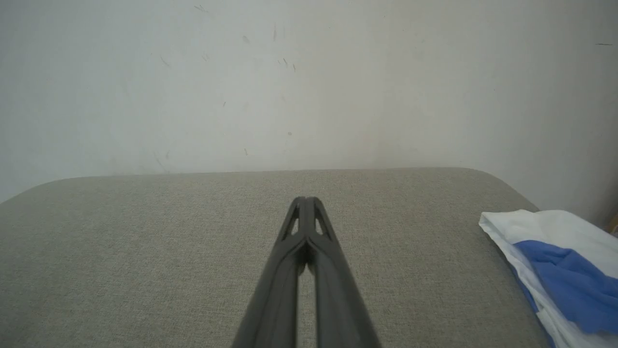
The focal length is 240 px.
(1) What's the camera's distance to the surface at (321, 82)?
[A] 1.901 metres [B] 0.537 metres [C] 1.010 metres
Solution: [B]
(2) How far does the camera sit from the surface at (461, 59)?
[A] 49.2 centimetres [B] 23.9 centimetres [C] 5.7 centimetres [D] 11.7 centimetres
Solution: [A]
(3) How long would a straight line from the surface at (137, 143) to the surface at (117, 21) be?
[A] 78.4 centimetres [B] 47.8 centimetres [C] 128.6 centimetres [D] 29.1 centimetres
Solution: [D]
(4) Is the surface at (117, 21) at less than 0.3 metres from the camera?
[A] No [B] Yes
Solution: [A]
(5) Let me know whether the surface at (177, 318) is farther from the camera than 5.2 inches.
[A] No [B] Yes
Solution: [B]
